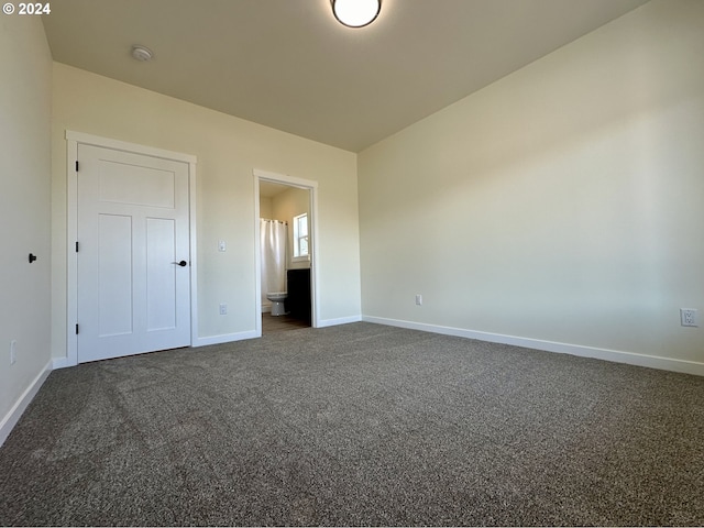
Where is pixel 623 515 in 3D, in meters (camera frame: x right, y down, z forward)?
(0.76, 0.70, 0.83)

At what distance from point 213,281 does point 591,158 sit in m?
3.56

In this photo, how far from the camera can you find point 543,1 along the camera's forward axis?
1.99m

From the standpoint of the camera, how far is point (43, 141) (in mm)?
2158

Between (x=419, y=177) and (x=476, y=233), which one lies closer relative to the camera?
(x=476, y=233)

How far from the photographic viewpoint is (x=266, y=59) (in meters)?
2.50

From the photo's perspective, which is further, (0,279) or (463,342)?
(463,342)

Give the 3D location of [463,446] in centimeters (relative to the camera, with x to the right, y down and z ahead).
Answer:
(44, 72, 118)

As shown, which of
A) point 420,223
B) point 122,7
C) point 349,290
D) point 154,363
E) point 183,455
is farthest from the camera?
point 349,290

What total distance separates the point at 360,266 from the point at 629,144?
3110 mm

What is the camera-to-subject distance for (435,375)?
2.02 meters

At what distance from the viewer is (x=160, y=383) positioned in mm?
1966

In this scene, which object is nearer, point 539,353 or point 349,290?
point 539,353

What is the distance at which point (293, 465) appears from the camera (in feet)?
3.52

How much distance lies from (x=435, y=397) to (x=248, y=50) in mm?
2865

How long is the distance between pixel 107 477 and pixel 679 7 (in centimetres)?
393

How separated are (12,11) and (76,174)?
128 centimetres

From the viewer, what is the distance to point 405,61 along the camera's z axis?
8.35 ft

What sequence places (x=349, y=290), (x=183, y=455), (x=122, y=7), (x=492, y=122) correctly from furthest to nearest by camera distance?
1. (x=349, y=290)
2. (x=492, y=122)
3. (x=122, y=7)
4. (x=183, y=455)

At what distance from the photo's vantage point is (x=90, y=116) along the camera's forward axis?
2588 millimetres

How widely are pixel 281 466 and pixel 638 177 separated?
9.23 feet

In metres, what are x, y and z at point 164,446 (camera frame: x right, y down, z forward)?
(-0.77, 0.74, 1.22)

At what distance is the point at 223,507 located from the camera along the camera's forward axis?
2.89 feet
